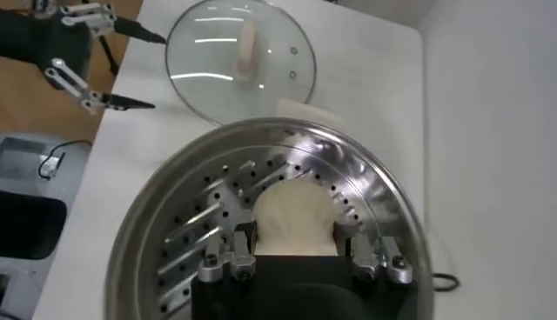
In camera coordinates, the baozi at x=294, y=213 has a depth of 23 centimetres.
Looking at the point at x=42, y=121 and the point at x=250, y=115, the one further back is the point at x=42, y=121.
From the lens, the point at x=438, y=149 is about 55 centimetres away.
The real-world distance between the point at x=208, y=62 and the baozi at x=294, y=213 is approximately 40 centimetres.
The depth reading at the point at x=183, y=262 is 30 centimetres.
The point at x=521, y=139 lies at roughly 39 centimetres from the camera.
